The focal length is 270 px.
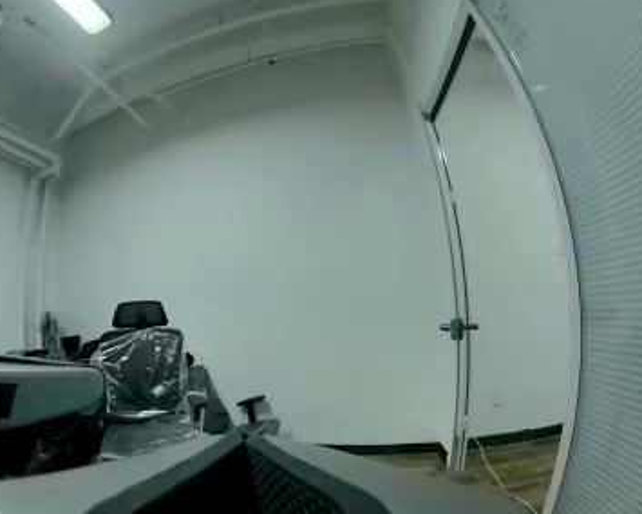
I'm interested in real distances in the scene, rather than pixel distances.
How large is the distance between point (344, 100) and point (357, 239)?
111.9cm

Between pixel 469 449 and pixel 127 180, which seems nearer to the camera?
pixel 469 449

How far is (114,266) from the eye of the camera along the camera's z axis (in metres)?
1.939

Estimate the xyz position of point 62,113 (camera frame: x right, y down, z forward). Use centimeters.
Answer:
(-245.6, -163.1, 188.3)

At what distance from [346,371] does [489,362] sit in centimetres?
84.6

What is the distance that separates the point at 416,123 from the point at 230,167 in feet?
4.601

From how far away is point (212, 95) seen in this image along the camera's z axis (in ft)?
7.208

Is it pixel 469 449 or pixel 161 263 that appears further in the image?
pixel 161 263

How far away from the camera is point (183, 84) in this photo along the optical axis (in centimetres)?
203.9

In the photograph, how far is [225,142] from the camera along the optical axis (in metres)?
2.083

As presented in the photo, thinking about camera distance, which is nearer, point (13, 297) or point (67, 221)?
point (13, 297)

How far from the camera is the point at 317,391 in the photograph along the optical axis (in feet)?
5.551

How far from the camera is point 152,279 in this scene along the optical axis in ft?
6.239

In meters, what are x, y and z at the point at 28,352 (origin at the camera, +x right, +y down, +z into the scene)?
(-2.642, 0.781, 1.472)

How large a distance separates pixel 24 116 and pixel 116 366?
2.772 metres

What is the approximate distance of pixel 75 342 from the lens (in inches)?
69.26

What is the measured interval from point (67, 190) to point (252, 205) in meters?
2.199

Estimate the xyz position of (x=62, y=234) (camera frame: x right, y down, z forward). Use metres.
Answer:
(-2.616, -0.359, 2.045)

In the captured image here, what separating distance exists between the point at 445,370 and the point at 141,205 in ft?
8.670

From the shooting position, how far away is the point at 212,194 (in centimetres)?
200.2

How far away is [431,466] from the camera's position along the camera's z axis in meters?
1.438
